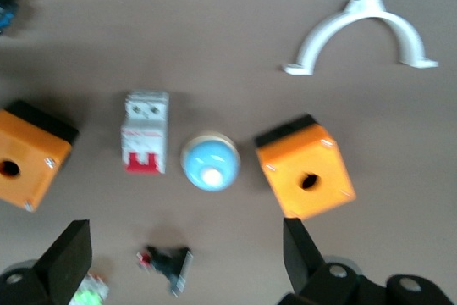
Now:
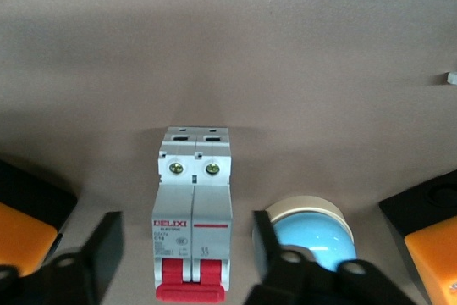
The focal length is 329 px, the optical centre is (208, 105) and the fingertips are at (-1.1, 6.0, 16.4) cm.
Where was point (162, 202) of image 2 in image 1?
[128, 124]
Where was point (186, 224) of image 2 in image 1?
[140, 134]
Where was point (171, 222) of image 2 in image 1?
[132, 132]
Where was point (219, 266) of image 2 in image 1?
[157, 157]
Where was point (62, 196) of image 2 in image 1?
[71, 129]
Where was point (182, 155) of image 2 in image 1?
[139, 102]
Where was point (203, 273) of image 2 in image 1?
[149, 159]
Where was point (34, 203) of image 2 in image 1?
[57, 130]
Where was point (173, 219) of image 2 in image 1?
[133, 130]
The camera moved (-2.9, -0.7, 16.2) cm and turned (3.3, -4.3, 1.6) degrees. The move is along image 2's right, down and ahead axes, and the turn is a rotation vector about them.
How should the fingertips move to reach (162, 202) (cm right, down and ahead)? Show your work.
Same point in image 1: (128, 124)
Lens distortion: small
Corrected for the turn = (128, 124) rotated by (-3.3, 4.3, -1.6) degrees = (154, 145)
Shift in y = 145 - 202 = -57 px
Pixels from centre = 145 - 105 = 40 px
Depth = (focal length * move down - pixels from centre * move ahead) / shift = (329 * (-0.7) - 40 * 16.2) / (-57) = (-230.3 - 648) / (-57) = -878.3 / (-57) = 15.4 cm
Right of the camera = (x - centre x) * depth / focal length = (162 - 208) * 15.4 / 329 = -2.2 cm
Down from the camera = (y - centre y) * depth / focal length = (202 - 105) * 15.4 / 329 = 4.5 cm
From the fingertips = (right, down, depth) - fingertips = (-2.2, 4.5, 15.4) - (-1.1, 6.0, 16.4) = (-1.1, -1.5, -1.0) cm
Is that point where the fingertips would close? maybe
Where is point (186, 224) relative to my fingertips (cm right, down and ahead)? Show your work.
Same point in image 1: (140, 134)
Lens distortion: small
Corrected for the turn = (140, 134) rotated by (-3.3, 4.3, -1.6) degrees = (166, 154)
Shift in y = 154 - 224 = -70 px
Pixels from centre = 154 - 105 = 49 px
Depth = (focal length * move down - pixels from centre * move ahead) / shift = (329 * (-0.7) - 49 * 16.2) / (-70) = (-230.3 - 793.8) / (-70) = -1024.1 / (-70) = 14.6 cm
Right of the camera = (x - centre x) * depth / focal length = (186 - 208) * 14.6 / 329 = -1.0 cm
Down from the camera = (y - centre y) * depth / focal length = (224 - 105) * 14.6 / 329 = 5.3 cm
From the fingertips = (right, down, depth) - fingertips = (-1.0, 5.3, 14.6) - (-1.1, 6.0, 16.4) = (0.1, -0.7, -1.8) cm
Is that point where the fingertips would close? yes
